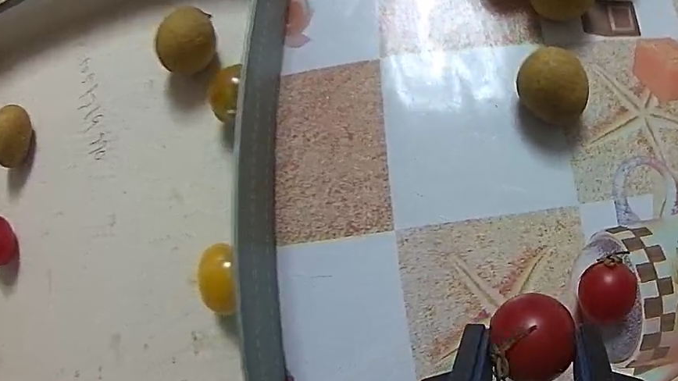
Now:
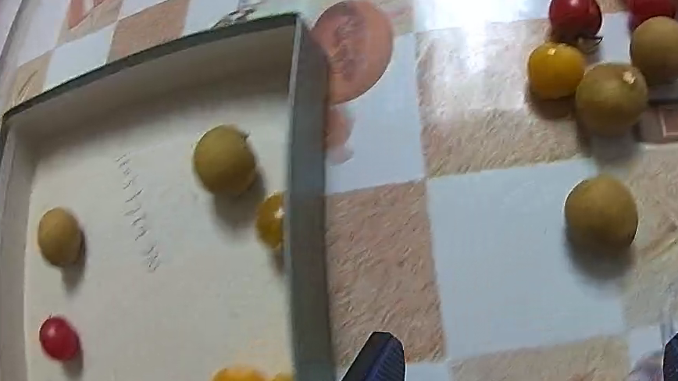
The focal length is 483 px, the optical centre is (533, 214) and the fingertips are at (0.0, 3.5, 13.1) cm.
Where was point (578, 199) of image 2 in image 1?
[531, 64]
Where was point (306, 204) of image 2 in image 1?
[261, 85]
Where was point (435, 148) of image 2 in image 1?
[391, 32]
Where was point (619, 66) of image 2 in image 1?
out of view
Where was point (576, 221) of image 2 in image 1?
[527, 85]
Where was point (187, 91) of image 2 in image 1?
out of view
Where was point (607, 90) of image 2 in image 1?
out of view
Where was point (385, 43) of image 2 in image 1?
out of view
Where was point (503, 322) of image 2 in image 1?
[452, 192]
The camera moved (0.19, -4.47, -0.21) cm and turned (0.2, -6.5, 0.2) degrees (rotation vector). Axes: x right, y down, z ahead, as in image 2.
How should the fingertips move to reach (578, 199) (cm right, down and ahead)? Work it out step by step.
Same point in image 1: (531, 64)
Lens distortion: small
Corrected for the turn = (531, 64) rotated by (-0.2, 6.5, -0.2) degrees = (585, 65)
Parallax in y = 65 − 199 = -134 px
Pixels from centre = 65 − 214 = -149 px
Depth = (focal length × move down − pixels from centre × move ahead) ÷ parallax = (483 × (-4.47) − (-149) × (-0.21)) ÷ (-134) = (-2159.01 − 31.29) ÷ (-134) = -2190.3 ÷ (-134) = 16.3 cm
Right of the camera = (x − centre x) × depth ÷ focal length = (578 − 533) × 16.3 ÷ 483 = 1.5 cm
Down from the camera = (y − centre y) × depth ÷ focal length = (199 − 214) × 16.3 ÷ 483 = -0.5 cm
Offset = (right, down, depth) − fingertips = (1.5, -0.5, 16.3) − (0.0, 3.5, 13.1) = (1.5, -4.0, 3.2) cm
If I closed now, would that point be between the fingertips? no
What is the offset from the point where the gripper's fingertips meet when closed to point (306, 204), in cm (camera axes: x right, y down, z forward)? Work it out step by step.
Same point in image 1: (261, 85)
Lens distortion: too large to triangulate
Depth by eye ≈ 15.4 cm
Right of the camera ≈ -7.9 cm
Down from the camera ≈ -0.4 cm
Offset = (right, down, depth) − fingertips = (-7.9, -0.4, 15.4) − (0.0, 3.5, 13.1) = (-7.9, -3.9, 2.3) cm
If I closed now, would that point be between the fingertips? no
